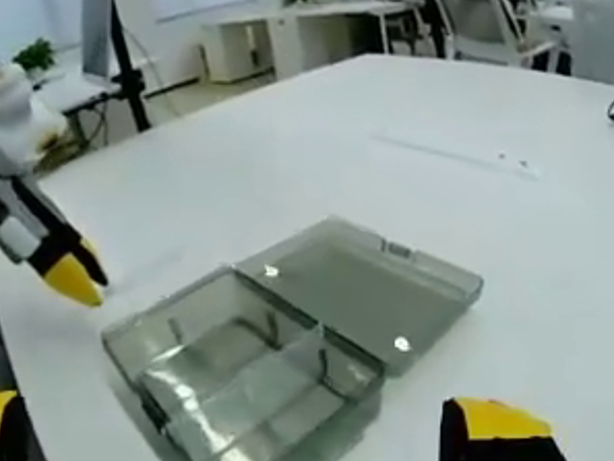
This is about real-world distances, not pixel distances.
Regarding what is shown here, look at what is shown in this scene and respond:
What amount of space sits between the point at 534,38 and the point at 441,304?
2.26 m

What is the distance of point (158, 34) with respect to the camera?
4.55 m

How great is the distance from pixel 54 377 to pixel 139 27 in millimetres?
5051

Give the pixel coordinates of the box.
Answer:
[242, 373]

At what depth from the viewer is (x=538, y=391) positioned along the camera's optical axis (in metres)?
0.25

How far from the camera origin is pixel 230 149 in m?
0.70

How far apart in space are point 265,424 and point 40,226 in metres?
0.22

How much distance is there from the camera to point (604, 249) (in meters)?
0.35

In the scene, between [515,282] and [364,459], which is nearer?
[364,459]

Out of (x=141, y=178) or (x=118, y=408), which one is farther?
(x=141, y=178)

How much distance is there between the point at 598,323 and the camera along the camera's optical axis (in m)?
0.28

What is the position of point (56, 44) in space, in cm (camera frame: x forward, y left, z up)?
(395.0, 271.1, 207.7)

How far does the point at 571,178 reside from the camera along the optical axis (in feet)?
1.56

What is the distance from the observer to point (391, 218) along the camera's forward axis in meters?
0.46

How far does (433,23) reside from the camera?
3700 mm

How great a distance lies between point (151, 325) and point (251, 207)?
0.798 feet

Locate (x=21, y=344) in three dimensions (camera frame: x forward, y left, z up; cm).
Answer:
(33.3, 25.9, -11.1)

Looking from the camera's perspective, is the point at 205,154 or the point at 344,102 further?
the point at 344,102
